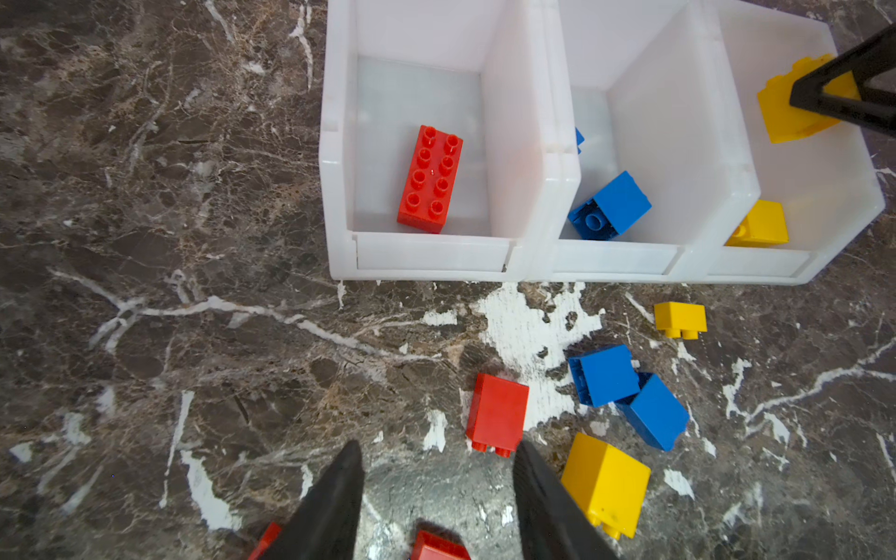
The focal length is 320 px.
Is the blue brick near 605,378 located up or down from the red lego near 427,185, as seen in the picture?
down
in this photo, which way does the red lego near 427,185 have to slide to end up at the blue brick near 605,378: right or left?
right
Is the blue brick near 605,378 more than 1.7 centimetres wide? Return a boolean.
true
